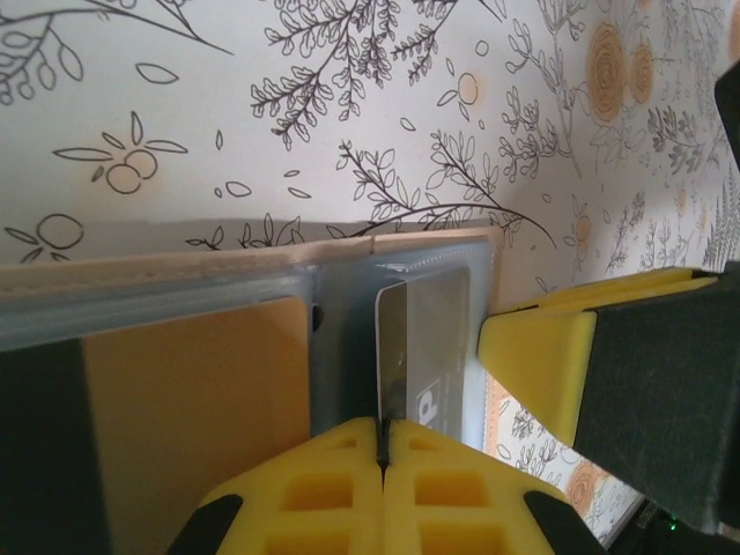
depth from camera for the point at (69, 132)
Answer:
7 cm
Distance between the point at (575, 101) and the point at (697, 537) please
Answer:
29 cm
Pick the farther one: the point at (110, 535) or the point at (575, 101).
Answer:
The point at (575, 101)
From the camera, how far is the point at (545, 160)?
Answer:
16 cm
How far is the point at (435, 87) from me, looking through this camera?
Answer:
12 cm
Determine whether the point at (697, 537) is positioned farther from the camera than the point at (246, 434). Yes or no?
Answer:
Yes
